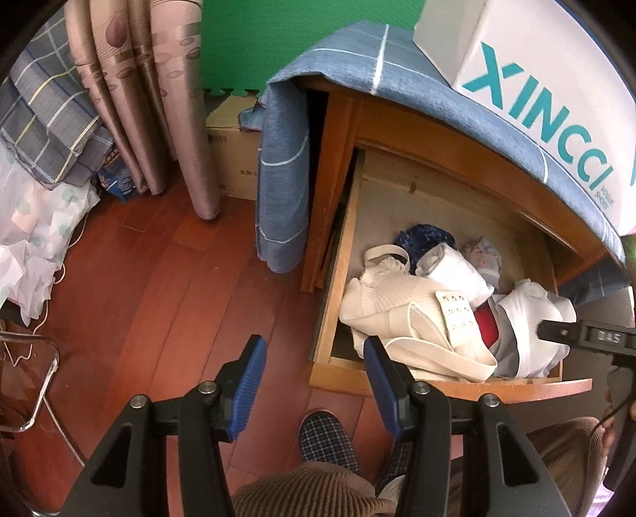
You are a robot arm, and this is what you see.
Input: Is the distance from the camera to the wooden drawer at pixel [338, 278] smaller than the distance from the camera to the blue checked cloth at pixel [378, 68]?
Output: no
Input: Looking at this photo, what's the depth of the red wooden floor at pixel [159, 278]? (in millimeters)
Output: It's roughly 535 mm from the lens.
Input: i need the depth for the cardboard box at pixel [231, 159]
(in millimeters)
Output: Depth: 517 mm.
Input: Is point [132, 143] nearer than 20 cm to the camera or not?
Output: no
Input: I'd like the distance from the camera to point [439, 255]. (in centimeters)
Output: Approximately 23.7 cm.
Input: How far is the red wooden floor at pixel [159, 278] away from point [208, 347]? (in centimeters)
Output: Looks like 22.4 cm.
